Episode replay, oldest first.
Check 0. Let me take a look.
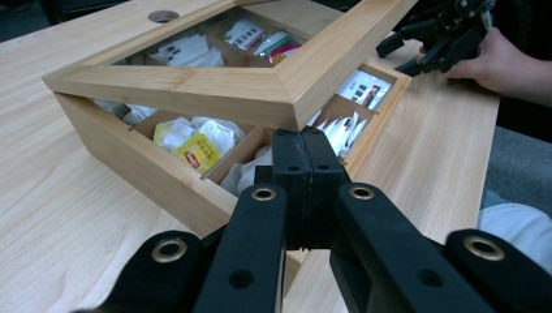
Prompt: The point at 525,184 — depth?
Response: about 1217 millimeters

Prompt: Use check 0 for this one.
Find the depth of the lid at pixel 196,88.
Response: about 138 millimeters

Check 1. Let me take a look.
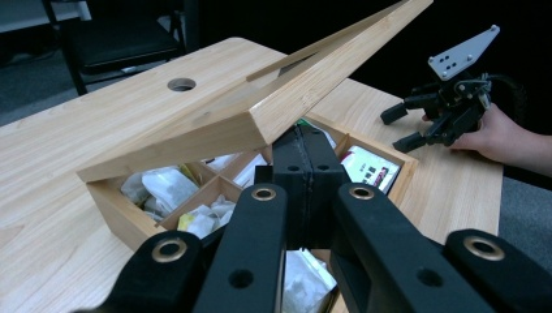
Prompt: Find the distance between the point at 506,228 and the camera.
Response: about 1191 millimeters

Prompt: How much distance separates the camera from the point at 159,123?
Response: about 418 millimeters

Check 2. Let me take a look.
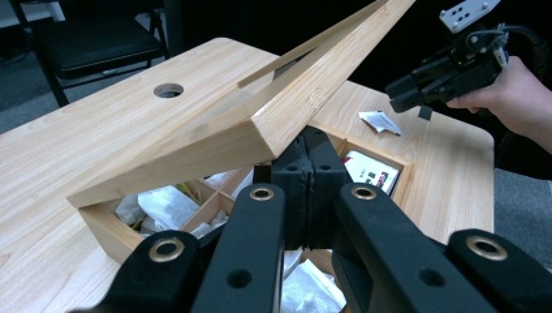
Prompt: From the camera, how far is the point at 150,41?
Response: about 1124 millimeters

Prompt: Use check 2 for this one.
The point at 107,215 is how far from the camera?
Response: about 222 millimeters

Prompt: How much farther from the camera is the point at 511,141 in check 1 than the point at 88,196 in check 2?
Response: 194 millimeters

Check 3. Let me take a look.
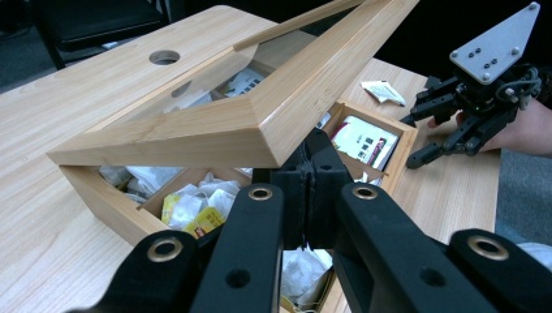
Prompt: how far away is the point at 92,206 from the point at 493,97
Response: about 408 millimeters

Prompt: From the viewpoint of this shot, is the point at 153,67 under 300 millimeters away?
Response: no

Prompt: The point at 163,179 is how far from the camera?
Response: about 226 millimeters

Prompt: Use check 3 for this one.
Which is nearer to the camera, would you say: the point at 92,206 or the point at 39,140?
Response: the point at 92,206

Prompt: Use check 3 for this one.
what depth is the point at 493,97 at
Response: about 296 millimeters

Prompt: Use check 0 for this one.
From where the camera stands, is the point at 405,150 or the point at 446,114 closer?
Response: the point at 405,150

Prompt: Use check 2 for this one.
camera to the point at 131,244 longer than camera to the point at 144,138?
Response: no

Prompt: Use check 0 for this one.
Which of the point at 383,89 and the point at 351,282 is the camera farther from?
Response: the point at 383,89

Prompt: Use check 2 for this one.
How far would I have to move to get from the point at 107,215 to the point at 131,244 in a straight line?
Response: about 38 millimeters

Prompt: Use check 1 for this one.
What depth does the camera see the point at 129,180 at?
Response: about 251 millimeters

